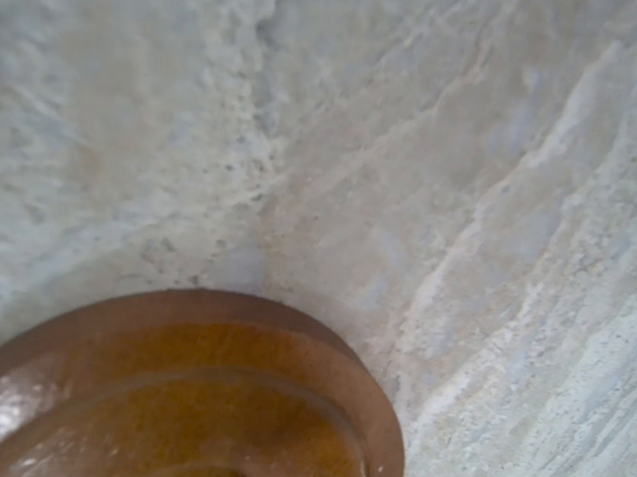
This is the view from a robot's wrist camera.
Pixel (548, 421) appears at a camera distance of 13 cm.
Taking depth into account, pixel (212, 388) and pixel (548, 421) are 12 cm apart.
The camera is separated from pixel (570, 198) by 10 cm.
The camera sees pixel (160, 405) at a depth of 7 cm.
